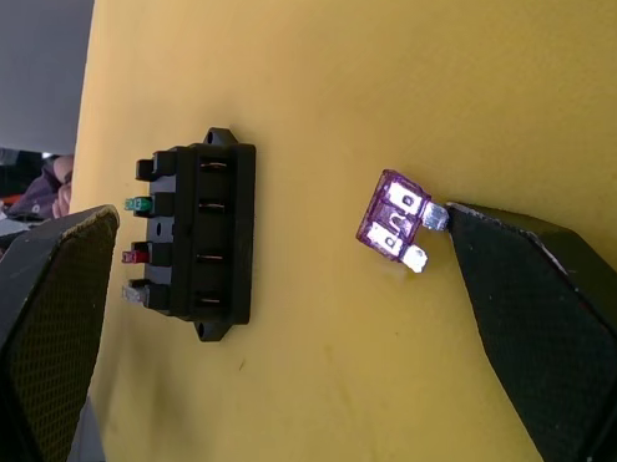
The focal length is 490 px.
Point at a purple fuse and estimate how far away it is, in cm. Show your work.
Position in the image: (401, 207)
Edges: (383, 256), (420, 188)
Size in the image = √((420 − 383)² + (256 − 188)²) = 77 px
Actual size ≈ 1.7 cm
Distance = focal length × actual size ÷ size in the image = 490 × 1.7 ÷ 77 = 10.8 cm
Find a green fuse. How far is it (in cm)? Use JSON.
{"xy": [137, 204], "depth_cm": 18.3}
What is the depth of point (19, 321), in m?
0.060
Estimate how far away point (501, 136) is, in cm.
8.8
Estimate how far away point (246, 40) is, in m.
0.185
